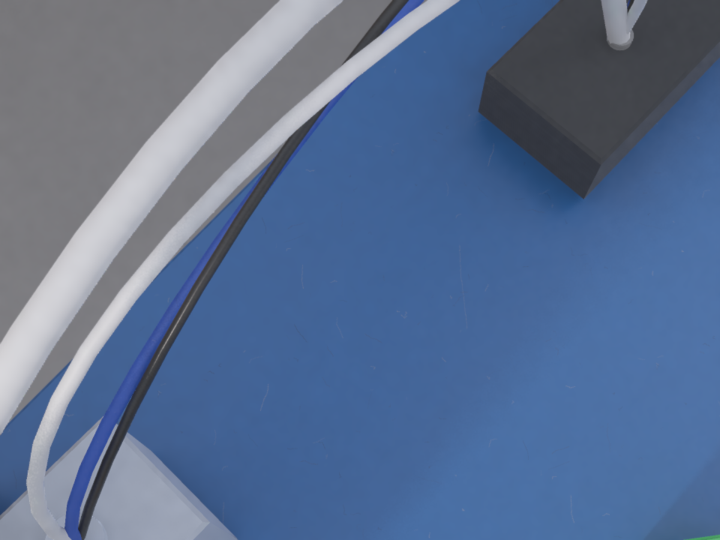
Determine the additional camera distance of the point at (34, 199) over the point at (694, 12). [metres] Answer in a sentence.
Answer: The point at (34, 199) sits 0.914 m further back.
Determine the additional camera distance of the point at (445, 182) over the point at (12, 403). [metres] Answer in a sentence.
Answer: The point at (445, 182) sits 0.328 m further back.
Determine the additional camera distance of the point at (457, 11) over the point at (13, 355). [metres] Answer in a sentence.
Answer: The point at (457, 11) sits 0.365 m further back.
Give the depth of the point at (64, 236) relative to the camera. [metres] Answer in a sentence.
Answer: It's about 1.468 m away.
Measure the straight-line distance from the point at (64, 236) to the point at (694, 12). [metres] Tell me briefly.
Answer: ~1.076 m
